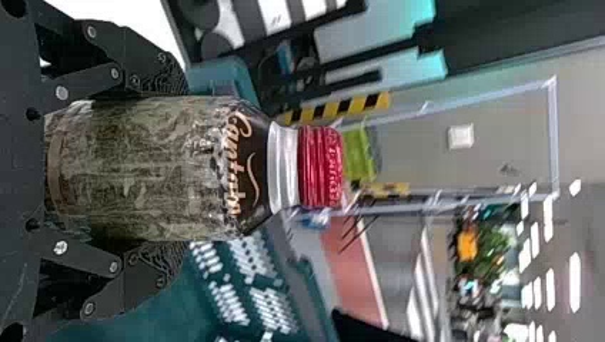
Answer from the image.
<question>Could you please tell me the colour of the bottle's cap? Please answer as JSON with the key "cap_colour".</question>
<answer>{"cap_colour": "red"}</answer>
<question>how far behind the bottle seen at (164, 167), depth-wise, is the spot at (463, 251)? A rough figure will do.</question>
<answer>3.1 meters</answer>
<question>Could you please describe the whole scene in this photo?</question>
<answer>A black gripper is holding a bottle with a red cap and a dark label, and the view is turned on its side. Behind it is an indoor space with a pale wall, yellow-and-black striped markings and a teal surface carrying rows of small white shapes. Bright ceiling lights and some greenery can be seen in the background.</answer>
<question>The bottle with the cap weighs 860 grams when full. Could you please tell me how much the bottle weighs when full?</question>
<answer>The bottle weighs 860 grams when full.</answer>
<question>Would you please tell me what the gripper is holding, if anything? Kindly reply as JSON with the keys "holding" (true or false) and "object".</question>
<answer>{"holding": true, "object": "bottle"}</answer>
